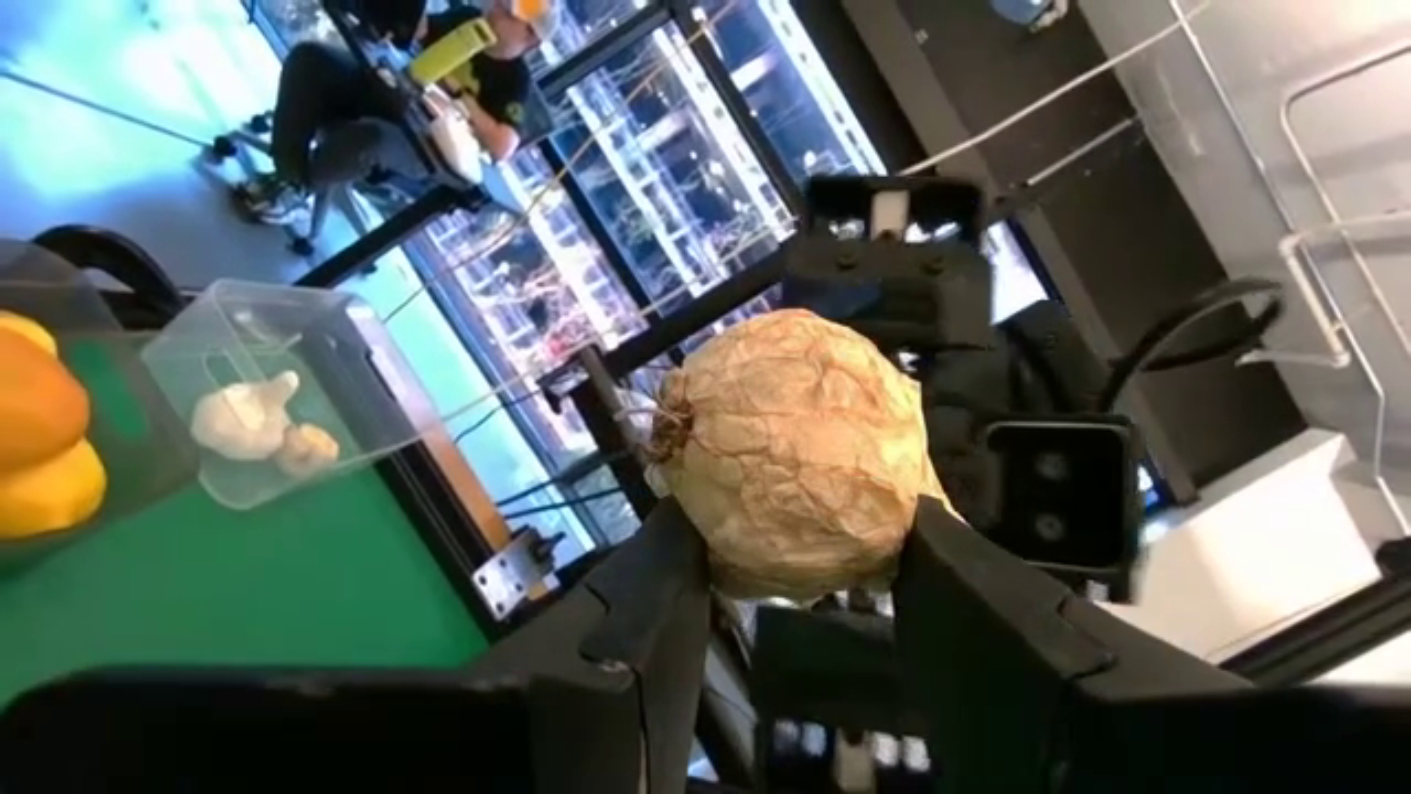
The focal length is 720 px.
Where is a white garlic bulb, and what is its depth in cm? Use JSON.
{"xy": [239, 417], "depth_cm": 44.9}
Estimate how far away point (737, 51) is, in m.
3.059
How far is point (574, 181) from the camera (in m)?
3.165
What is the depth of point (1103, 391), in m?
0.267
